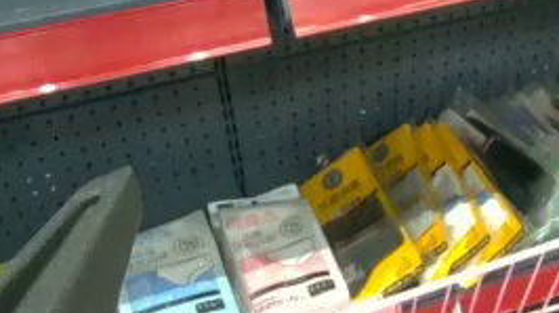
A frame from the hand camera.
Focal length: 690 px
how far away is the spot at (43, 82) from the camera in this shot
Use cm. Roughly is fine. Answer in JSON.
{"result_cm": 44}
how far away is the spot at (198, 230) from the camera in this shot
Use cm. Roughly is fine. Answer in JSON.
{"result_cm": 81}
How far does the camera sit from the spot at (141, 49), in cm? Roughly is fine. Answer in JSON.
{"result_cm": 45}
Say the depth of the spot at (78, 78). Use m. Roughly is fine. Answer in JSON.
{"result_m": 0.45}
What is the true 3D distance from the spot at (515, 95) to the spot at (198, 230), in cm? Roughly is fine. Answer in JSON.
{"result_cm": 46}
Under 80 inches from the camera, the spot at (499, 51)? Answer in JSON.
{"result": true}
